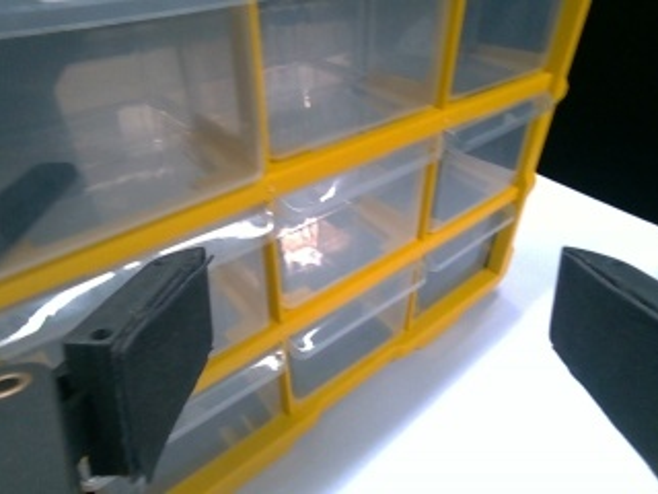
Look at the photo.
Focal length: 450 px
[request] Where in the image can you see any drawer fronts?
[reply] x=332, y=229
